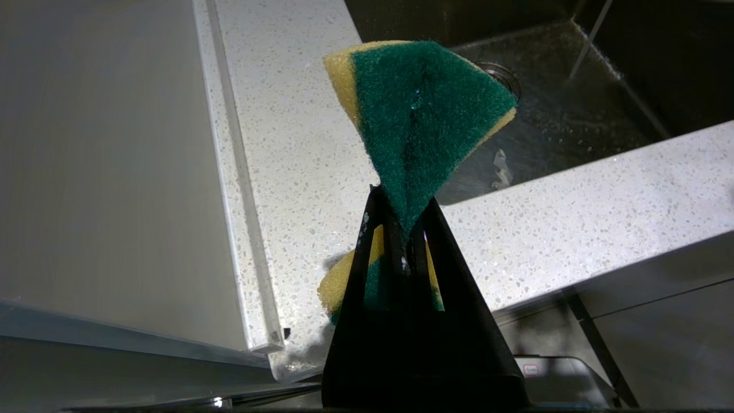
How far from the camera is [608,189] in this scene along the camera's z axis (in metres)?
0.334

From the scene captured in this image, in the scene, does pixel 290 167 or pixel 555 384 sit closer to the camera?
pixel 290 167

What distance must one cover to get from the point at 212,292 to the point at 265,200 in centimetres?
12.3

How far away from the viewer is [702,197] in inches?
12.83

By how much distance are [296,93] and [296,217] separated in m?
0.142

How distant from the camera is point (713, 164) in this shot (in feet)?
1.108

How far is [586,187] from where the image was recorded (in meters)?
0.336

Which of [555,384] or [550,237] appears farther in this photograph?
[555,384]

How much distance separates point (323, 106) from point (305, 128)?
33mm

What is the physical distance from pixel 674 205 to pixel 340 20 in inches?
15.40

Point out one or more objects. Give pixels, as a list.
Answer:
- green-yellow sponge (418, 114)

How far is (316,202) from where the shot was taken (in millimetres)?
337

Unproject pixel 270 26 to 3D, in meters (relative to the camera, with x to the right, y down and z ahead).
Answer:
(-0.114, -0.216, 0.434)

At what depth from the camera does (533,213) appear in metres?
0.329

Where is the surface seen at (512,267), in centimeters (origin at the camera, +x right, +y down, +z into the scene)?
(12.0, 4.6, 31.0)

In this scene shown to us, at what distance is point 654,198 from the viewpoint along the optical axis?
0.328m

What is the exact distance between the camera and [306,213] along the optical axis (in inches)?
13.08
